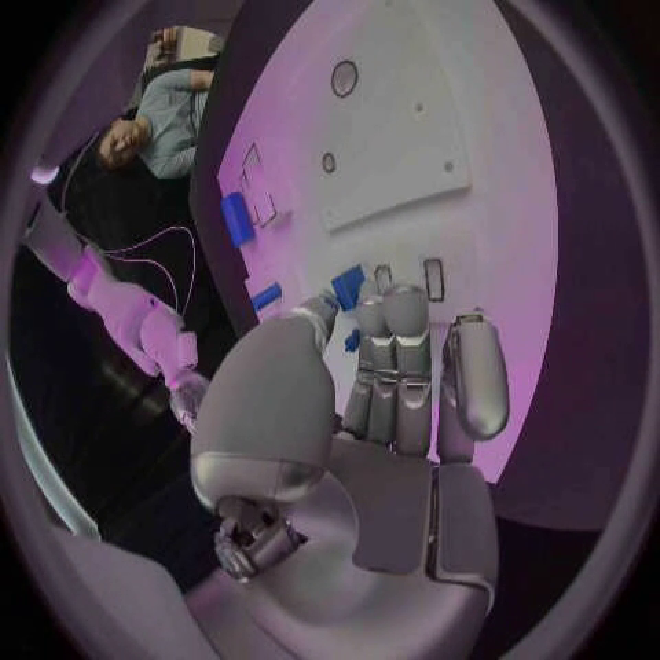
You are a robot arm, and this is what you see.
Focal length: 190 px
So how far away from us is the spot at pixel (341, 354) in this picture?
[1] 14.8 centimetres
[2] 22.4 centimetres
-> 2
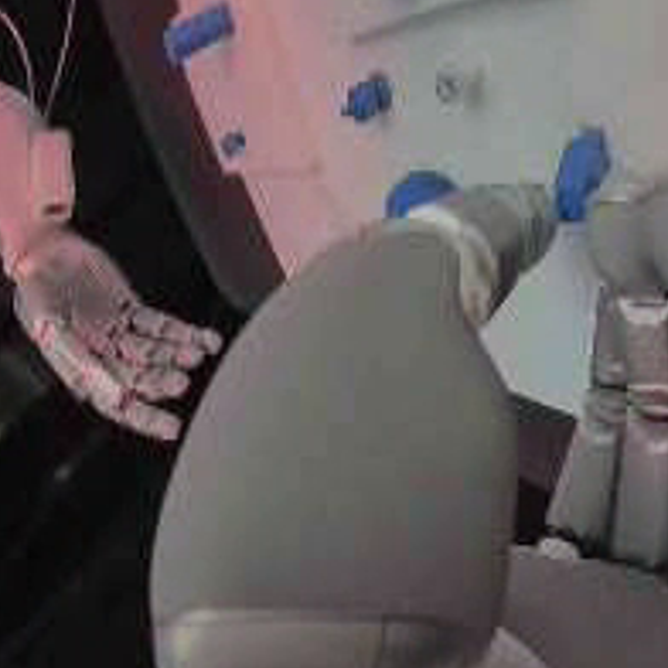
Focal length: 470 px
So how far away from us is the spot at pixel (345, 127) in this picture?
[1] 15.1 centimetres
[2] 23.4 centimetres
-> 2
